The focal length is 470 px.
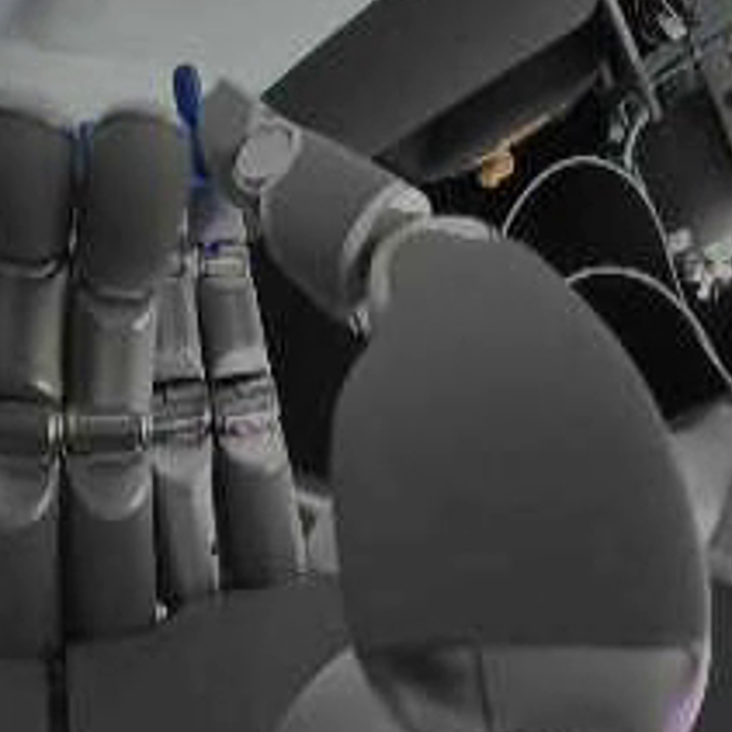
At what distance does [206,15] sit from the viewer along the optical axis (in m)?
0.143

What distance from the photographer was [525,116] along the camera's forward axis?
1249mm

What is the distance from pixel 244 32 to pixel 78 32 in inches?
3.07

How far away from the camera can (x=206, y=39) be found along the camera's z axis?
158mm

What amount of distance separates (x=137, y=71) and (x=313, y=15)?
8.7cm

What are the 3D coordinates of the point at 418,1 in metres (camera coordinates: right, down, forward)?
(0.035, -0.168, 0.238)

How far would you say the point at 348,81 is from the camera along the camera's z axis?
0.313m

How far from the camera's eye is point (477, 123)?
127.1 centimetres

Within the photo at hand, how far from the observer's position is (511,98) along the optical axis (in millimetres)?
1225

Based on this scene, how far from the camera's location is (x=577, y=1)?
1.314 ft

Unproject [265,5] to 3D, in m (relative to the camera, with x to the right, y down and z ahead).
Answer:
(-0.037, -0.114, 0.159)

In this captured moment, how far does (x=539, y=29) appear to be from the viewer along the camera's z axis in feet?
1.422

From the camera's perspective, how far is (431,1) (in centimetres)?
24.7

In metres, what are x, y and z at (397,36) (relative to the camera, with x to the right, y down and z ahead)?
(0.025, -0.173, 0.278)
